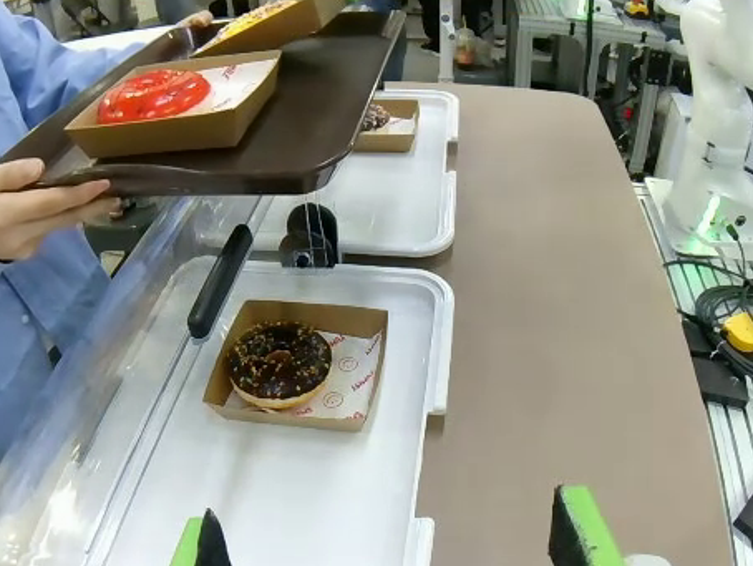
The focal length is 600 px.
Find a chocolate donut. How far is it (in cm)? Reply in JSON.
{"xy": [281, 359], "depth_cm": 54.3}
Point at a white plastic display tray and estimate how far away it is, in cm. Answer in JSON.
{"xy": [314, 505], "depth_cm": 45.3}
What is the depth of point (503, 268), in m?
0.71
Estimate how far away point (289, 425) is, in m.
0.51
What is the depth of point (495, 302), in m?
0.66
